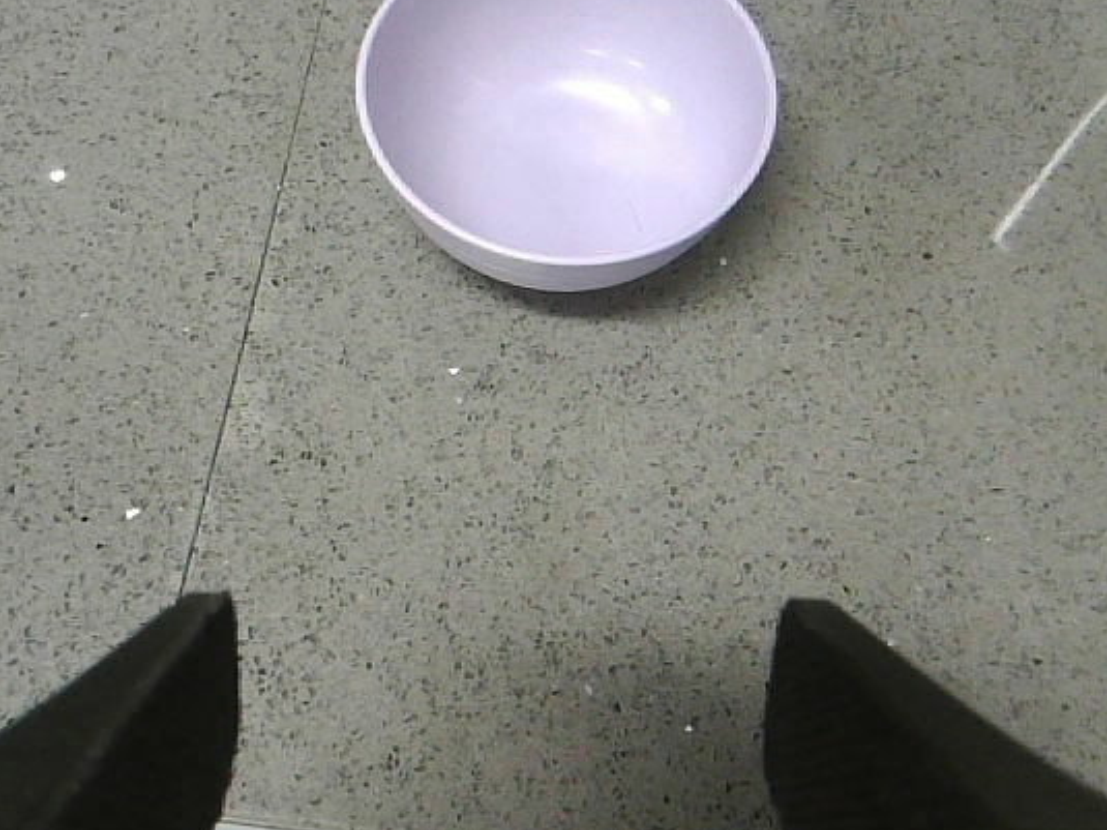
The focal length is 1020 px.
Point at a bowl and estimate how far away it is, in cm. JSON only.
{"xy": [565, 106], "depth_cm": 37.8}
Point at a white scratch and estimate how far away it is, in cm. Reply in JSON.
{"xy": [1081, 127], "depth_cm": 40.1}
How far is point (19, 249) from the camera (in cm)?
36.2
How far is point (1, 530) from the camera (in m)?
0.323
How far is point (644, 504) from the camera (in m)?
0.334
